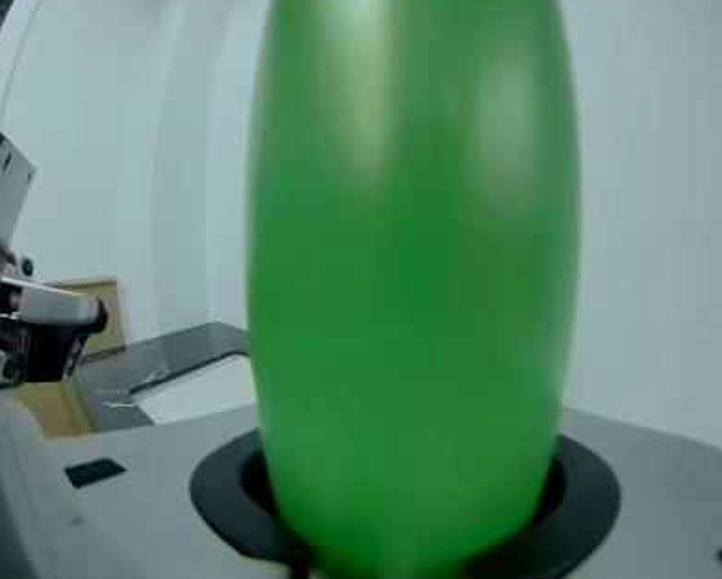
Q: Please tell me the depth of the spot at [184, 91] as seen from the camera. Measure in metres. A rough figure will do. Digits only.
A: 0.73
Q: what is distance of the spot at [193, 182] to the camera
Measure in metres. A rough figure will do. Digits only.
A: 0.84
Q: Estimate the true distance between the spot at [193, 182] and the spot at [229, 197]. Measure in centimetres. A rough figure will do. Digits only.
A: 15
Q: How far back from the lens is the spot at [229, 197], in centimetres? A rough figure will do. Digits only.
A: 84
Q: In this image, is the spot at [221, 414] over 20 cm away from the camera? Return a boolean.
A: true
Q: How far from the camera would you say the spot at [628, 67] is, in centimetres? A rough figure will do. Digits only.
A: 27
